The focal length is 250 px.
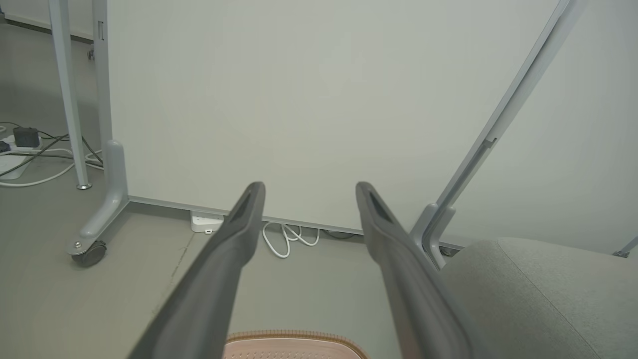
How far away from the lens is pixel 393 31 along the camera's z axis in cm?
54.3

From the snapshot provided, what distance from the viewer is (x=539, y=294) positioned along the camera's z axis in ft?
1.378

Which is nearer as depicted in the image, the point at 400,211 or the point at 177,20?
the point at 177,20

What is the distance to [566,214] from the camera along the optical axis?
0.925 meters

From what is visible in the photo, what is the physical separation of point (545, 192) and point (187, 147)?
1.187 m

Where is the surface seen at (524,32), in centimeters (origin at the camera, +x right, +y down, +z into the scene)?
(50.2, -34.3, 57.3)

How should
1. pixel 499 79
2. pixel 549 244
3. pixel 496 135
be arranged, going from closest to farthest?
1. pixel 549 244
2. pixel 499 79
3. pixel 496 135

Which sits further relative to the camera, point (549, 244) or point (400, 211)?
point (400, 211)

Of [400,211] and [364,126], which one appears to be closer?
[364,126]

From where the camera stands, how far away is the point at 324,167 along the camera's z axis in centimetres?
70.0

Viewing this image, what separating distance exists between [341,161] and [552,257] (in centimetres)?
52.2

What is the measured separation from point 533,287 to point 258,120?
2.201ft

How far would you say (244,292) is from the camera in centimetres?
61.2

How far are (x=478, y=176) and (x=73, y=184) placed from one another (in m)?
1.307

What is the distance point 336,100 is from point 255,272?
512 millimetres

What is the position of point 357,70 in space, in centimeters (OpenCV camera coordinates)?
(9.0, -24.1, 57.6)

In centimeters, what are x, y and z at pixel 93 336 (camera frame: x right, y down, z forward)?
(-44.0, 32.2, 44.2)

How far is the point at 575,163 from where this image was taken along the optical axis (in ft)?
2.610

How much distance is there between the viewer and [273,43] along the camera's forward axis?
52.8 cm

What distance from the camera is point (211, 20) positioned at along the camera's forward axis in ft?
1.616

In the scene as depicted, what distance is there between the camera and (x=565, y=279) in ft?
1.428

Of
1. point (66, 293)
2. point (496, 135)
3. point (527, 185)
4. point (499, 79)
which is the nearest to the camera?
point (66, 293)

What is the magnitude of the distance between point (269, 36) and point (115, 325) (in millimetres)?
682
